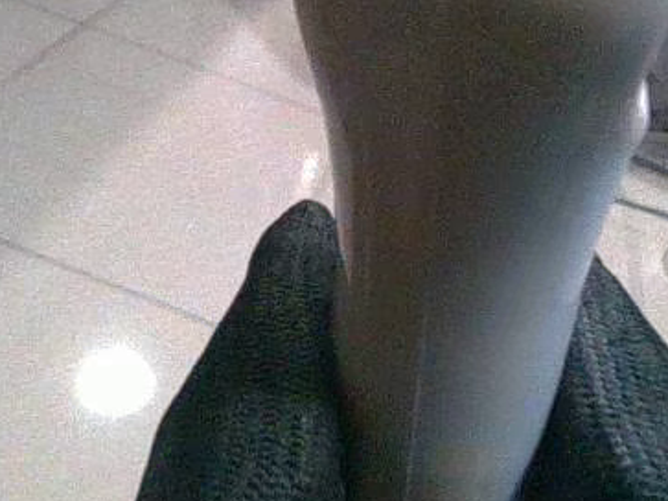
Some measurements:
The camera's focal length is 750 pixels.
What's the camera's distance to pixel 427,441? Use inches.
2.5in.
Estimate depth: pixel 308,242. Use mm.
74mm.
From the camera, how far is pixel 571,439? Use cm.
6.2cm.
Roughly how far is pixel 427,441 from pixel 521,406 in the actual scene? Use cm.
0.8cm.
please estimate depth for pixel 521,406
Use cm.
6.2cm.
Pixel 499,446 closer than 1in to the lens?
No.
